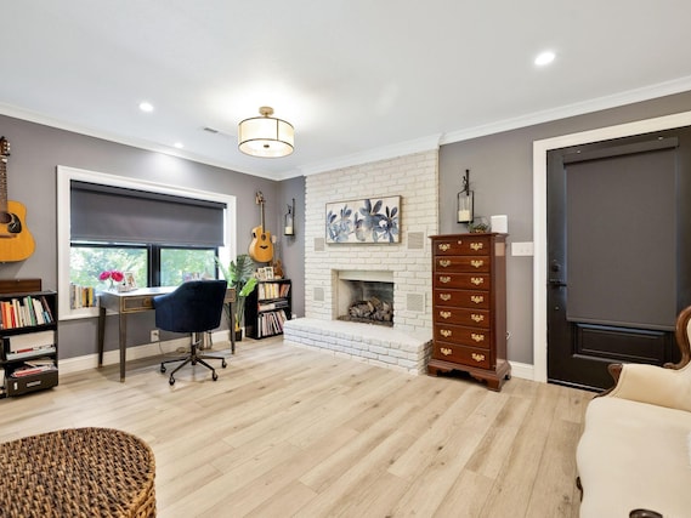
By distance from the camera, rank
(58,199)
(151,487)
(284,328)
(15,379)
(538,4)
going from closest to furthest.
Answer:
1. (151,487)
2. (538,4)
3. (15,379)
4. (58,199)
5. (284,328)

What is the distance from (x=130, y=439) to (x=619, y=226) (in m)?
3.46

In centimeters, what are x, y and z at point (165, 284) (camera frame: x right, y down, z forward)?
(-215, 30, 394)

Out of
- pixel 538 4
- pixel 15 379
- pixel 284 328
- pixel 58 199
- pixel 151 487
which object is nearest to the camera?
pixel 151 487

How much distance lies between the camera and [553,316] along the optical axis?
9.99 ft

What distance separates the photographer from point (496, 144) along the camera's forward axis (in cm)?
333

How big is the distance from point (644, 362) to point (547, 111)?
2.17m

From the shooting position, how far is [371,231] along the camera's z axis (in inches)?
162

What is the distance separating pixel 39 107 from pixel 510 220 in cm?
425

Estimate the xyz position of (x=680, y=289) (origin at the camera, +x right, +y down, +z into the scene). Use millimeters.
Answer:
(2432, 221, 2582)

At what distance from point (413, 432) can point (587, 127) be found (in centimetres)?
280

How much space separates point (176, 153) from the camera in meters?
3.85

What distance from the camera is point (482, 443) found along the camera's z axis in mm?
2061

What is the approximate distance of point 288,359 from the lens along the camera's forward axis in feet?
11.9

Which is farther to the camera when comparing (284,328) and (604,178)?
(284,328)

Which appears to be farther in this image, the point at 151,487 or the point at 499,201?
the point at 499,201

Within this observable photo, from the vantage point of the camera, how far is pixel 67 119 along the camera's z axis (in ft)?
9.71

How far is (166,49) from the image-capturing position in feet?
6.54

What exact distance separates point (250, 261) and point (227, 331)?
99 cm

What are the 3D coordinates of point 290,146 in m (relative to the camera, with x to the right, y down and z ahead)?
(-0.44, -0.90, 2.66)

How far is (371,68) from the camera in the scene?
90.1 inches

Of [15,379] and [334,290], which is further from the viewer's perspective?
[334,290]

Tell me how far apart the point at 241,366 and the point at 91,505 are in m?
2.53
